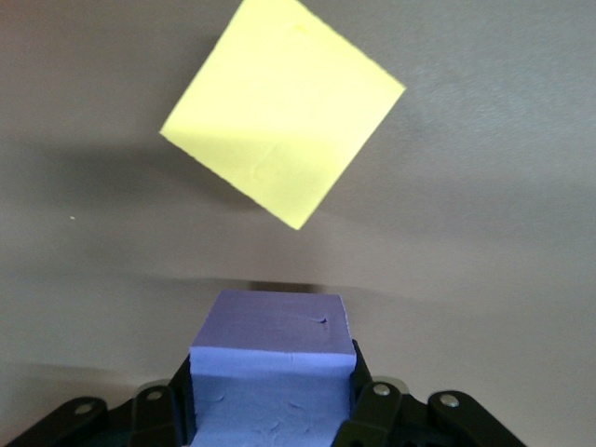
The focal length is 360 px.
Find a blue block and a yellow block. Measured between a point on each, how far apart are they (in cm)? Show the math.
Blue block: pixel (274, 356), depth ≈ 12.3 cm
Yellow block: pixel (284, 102), depth ≈ 12.0 cm
Gap in the image plane ≈ 8.6 cm
Depth gap = 12.3 - 12.0 = 0.3 cm
Distance = sqrt(gap in the image plane^2 + depth gap^2) = sqrt(8.6^2 + 0.3^2) = 8.6 cm
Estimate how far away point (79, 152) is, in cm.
18.5
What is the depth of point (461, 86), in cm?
17.5
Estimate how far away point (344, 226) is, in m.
0.192
